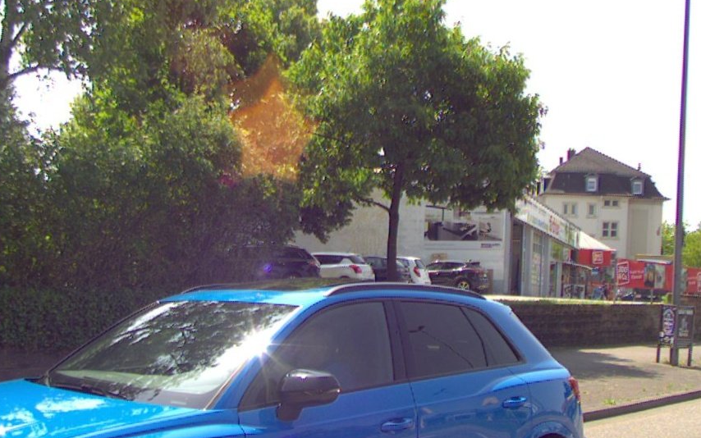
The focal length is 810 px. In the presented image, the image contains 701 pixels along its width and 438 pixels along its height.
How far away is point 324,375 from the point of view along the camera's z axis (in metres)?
3.89

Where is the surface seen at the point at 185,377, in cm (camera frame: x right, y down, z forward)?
(-100, 92, 477)

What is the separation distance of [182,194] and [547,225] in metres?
38.6

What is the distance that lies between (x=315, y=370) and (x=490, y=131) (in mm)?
15959

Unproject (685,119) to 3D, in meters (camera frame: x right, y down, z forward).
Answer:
(7.06, -1.98, 18.69)

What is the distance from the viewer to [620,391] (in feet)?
40.8

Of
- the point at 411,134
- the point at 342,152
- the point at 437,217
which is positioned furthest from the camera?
the point at 437,217

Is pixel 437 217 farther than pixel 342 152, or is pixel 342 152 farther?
pixel 437 217

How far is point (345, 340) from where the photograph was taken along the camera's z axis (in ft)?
13.7

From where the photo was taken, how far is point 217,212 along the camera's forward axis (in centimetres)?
1406

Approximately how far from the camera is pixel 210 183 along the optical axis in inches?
536

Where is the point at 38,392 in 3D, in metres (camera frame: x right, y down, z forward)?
(-1.34, 0.71, 3.32)

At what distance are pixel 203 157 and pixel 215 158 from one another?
849 millimetres

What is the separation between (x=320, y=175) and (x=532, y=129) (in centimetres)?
525

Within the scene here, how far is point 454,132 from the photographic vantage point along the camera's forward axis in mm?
19027

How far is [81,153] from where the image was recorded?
39.3ft

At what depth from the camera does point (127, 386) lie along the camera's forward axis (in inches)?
134

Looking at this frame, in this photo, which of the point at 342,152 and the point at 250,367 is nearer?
the point at 250,367

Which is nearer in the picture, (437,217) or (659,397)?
(659,397)

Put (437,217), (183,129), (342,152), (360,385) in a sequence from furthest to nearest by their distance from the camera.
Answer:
(437,217)
(342,152)
(183,129)
(360,385)

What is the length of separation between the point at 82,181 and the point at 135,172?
1.12 m

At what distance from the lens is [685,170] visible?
18.6 meters

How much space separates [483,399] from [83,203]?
9.58 meters
